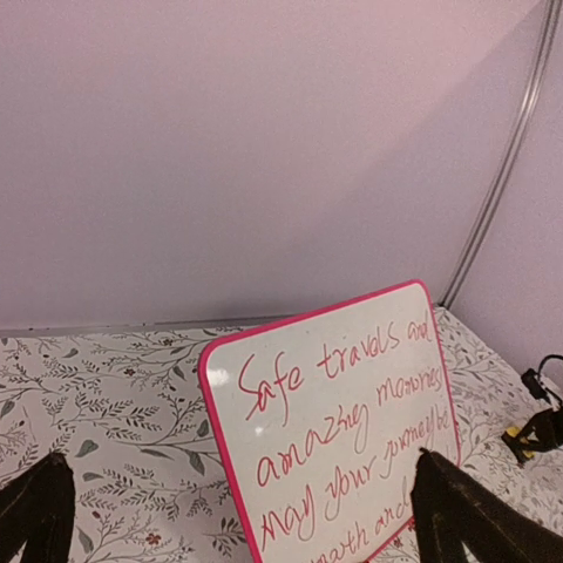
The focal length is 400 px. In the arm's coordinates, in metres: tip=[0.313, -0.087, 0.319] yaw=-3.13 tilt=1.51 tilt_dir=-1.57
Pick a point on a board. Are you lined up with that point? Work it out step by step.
Board: pixel (327, 399)
Where the gripper would land, going straight down: below the image
Offset right in the image ≈ 0.117 m
Offset up in the image ≈ 0.198 m
Image right, in the arm's axes = (cos(yaw), sin(yaw)) = (cos(-3.13), sin(-3.13)) = (-1.000, -0.012)
Image up, in the arm's axes = (-sin(yaw), cos(yaw)) = (0.012, -1.000)
Move = offset right × image right + offset up × image up = 0.117 × (-1.000, -0.012) + 0.198 × (0.012, -1.000) = (-0.115, -0.199) m
Target = tip + move = (0.313, -0.087) + (-0.115, -0.199) = (0.198, -0.286) m
Length of the move = √((-0.115)² + (-0.199)²) = 0.230 m
Lined up (within 0.02 m)? 0.230 ≥ 0.02, so no
